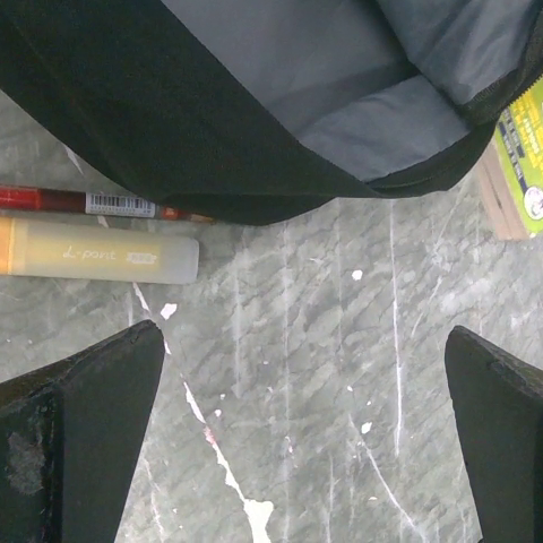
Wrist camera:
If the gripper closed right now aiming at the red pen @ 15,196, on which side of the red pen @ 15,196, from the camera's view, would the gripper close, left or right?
Right
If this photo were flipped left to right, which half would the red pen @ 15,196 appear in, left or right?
Right
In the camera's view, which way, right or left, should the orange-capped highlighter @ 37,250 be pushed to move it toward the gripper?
Right
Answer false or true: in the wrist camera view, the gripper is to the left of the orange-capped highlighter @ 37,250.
False
